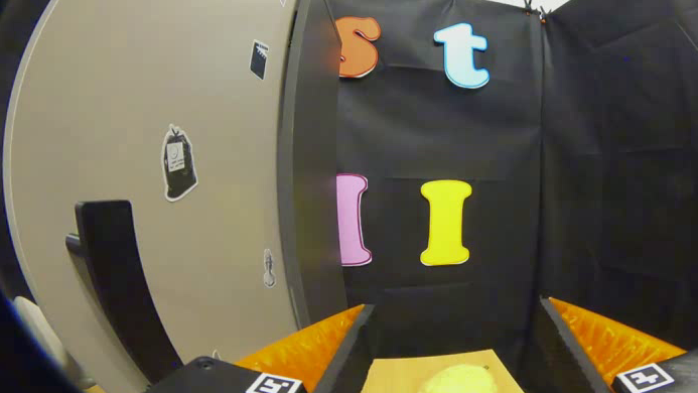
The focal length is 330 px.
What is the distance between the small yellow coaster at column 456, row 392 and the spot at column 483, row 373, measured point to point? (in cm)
9.2 centimeters
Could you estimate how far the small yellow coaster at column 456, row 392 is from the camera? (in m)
0.454 meters
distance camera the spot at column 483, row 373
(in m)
0.508 meters
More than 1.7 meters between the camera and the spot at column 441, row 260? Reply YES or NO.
NO
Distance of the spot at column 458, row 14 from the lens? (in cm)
76.5 centimeters
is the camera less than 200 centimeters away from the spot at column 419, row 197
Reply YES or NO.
YES
